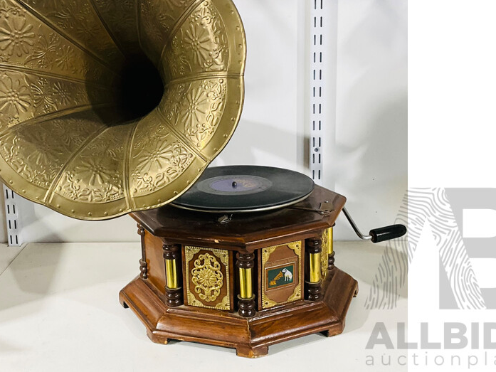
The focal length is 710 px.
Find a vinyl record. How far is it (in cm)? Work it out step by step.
Position in the image: (245, 188)
Opposite edges: (172, 203), (313, 183)
Span in the image = sqrt((313 - 172)^2 + (203 - 183)^2) = 142 px
True span ≈ 25.1 cm
Distance = focal length * true span / span in the image = 710 * 25.1 / 142 = 125.5 cm
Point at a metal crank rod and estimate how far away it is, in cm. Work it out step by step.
Position in the image: (378, 232)
Opposite edges: (350, 225), (404, 235)
Span in the image = sqrt((404 - 350)^2 + (235 - 225)^2) = 55 px
True span ≈ 9.4 cm
Distance = focal length * true span / span in the image = 710 * 9.4 / 55 = 121.3 cm
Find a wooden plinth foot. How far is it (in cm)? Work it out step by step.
Position in the image: (238, 325)
Opposite edges: (119, 301), (347, 311)
Span in the image = sqrt((347 - 119)^2 + (311 - 301)^2) = 228 px
True span ≈ 37.5 cm
Distance = focal length * true span / span in the image = 710 * 37.5 / 228 = 116.8 cm
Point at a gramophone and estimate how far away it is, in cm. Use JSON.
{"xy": [149, 131], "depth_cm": 114.2}
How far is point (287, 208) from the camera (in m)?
1.207
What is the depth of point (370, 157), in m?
1.508
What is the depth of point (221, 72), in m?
1.069
